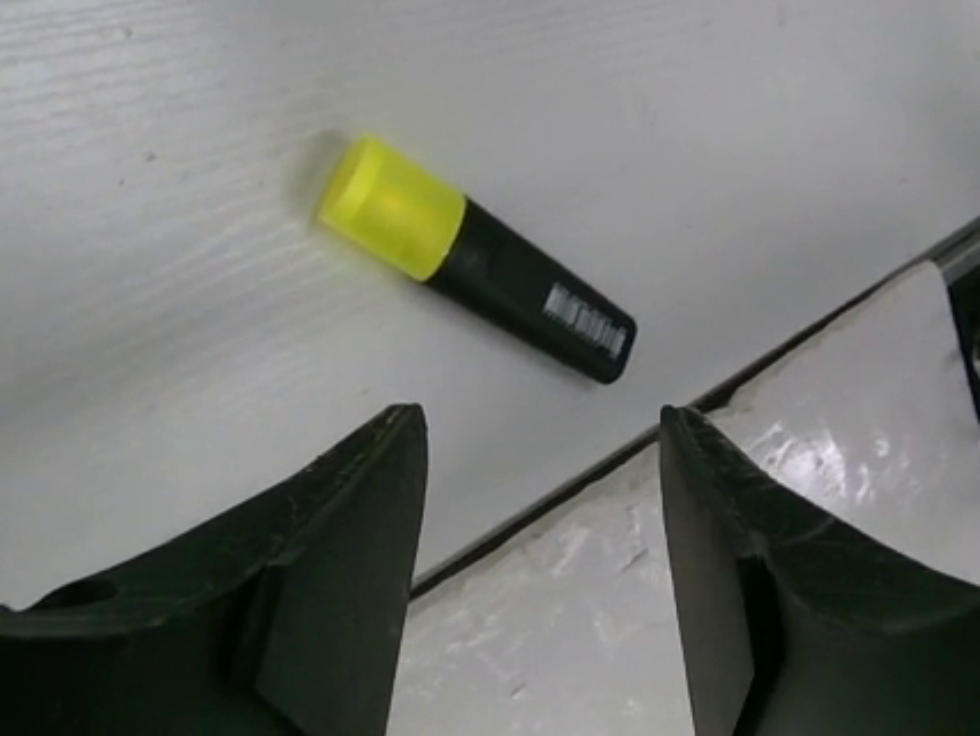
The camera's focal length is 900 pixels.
Check: the yellow highlighter at (406, 215) lies to the left of the end effector? -> Yes
Would a 4 cm advance of the TCP along its approach vector fall short of the yellow highlighter at (406, 215)? -> Yes
